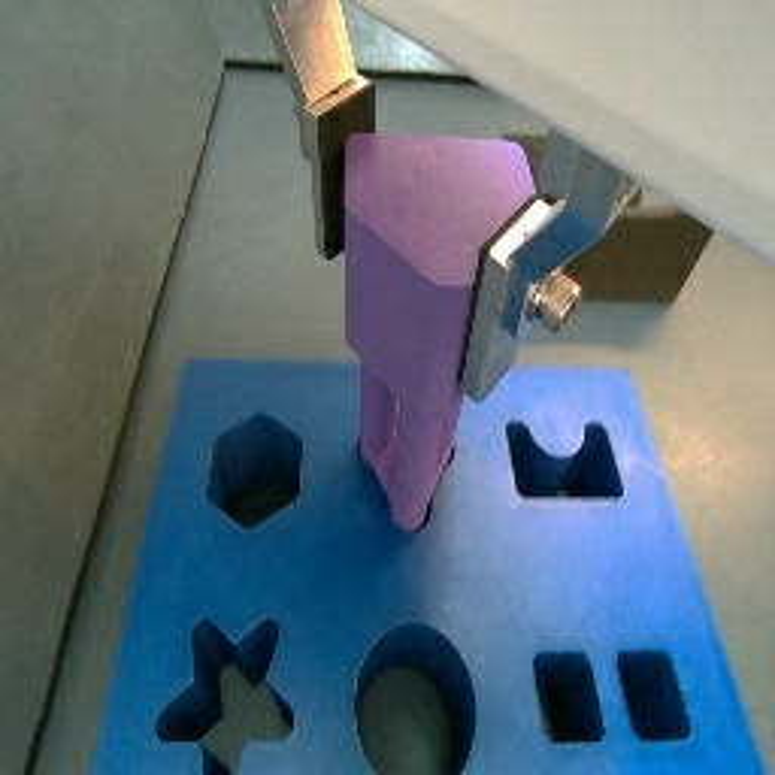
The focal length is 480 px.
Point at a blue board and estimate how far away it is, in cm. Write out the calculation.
Position in the image: (552, 597)
Opposite edges: (140, 567), (694, 567)
Apparent size = 694 - 140 = 554 px
Real size ≈ 22.6 cm
Distance = focal length * real size / apparent size = 480 * 22.6 / 554 = 19.6 cm
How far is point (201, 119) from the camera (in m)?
0.402
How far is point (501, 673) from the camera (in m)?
0.173
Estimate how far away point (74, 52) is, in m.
0.306
